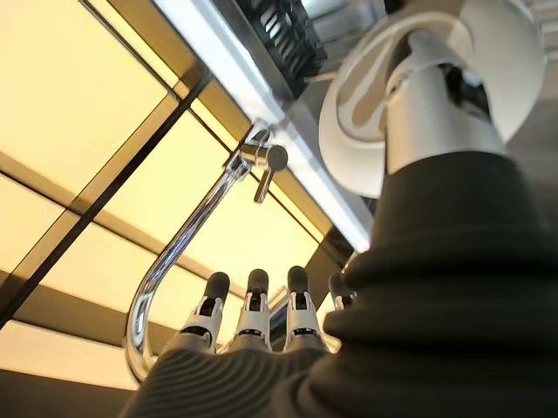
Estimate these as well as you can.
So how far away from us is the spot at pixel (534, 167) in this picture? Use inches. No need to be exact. around 20 inches
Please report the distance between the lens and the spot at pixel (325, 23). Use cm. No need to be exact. around 32 centimeters
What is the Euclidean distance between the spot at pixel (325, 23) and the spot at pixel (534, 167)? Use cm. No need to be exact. around 48 centimeters
